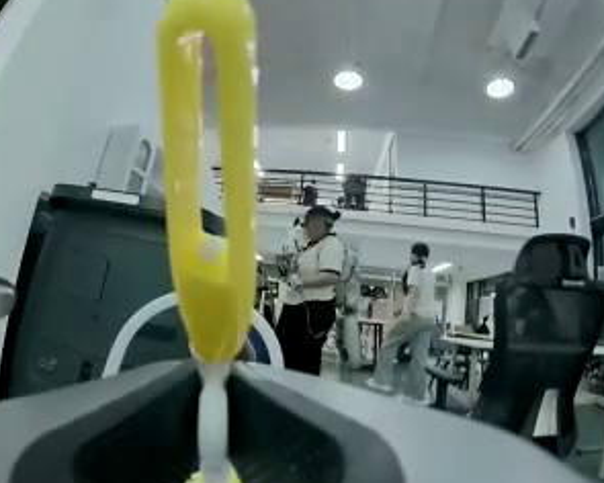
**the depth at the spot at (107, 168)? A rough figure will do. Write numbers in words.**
six feet

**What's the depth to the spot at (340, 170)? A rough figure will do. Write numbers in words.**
twenty-one feet

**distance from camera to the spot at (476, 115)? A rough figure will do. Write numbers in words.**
nineteen feet

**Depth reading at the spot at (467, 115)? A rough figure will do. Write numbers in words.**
nineteen feet

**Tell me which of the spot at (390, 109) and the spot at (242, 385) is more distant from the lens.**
the spot at (390, 109)

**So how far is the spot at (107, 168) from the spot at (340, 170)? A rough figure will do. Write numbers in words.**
seventeen feet

